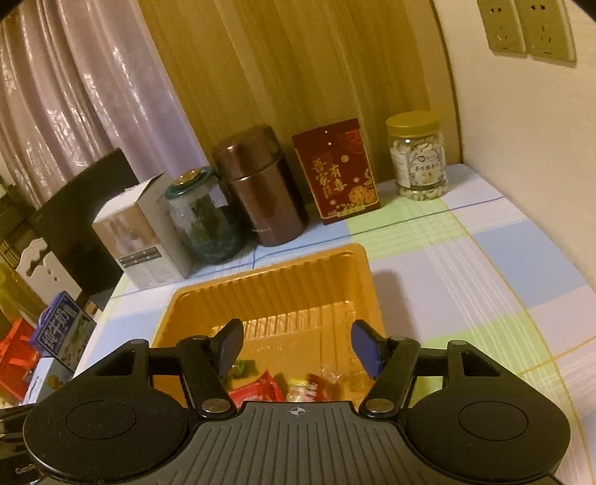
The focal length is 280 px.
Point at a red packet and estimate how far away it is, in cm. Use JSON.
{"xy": [332, 155], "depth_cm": 40.8}
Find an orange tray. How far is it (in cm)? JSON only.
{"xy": [297, 309], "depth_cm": 35.7}
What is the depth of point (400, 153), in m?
0.41
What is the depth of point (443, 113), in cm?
44.1
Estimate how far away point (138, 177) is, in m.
1.33
